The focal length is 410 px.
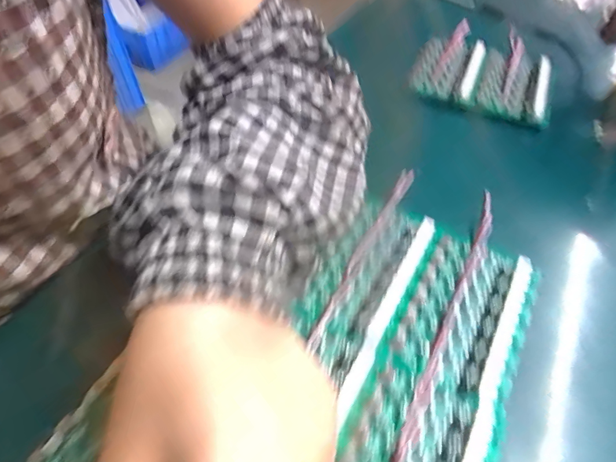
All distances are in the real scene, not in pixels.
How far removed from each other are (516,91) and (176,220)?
345 millimetres

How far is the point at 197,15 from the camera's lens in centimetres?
26.0

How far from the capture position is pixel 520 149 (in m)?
0.38

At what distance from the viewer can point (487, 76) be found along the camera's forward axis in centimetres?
39.5

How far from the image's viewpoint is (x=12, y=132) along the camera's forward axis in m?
0.19

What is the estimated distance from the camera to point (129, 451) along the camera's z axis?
13.8 centimetres

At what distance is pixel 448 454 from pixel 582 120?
40.1 centimetres

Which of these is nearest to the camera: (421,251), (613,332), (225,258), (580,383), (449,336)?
(225,258)

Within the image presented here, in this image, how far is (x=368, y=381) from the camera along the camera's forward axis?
0.700ft

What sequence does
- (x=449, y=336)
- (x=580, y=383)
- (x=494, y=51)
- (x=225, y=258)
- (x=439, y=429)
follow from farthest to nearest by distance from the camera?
(x=580, y=383), (x=494, y=51), (x=449, y=336), (x=439, y=429), (x=225, y=258)

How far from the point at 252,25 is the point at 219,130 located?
9.1 centimetres

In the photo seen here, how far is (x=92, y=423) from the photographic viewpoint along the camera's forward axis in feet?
0.66

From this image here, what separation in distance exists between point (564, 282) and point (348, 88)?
1.396 feet

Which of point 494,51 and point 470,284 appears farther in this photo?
point 494,51

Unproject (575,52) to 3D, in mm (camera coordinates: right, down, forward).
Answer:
(267, -177, 407)

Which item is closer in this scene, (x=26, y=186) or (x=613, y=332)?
(x=26, y=186)

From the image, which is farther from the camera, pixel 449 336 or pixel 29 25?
pixel 449 336

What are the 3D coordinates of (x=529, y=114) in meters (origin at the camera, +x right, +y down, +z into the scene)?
(0.190, -0.100, 0.350)

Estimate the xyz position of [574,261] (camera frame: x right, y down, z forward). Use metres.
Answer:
(0.335, 0.039, 0.513)

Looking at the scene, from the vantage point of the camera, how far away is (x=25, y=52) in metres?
0.18

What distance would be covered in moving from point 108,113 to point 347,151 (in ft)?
0.48

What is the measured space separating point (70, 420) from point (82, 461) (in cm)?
2.1

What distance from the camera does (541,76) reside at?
0.38 metres
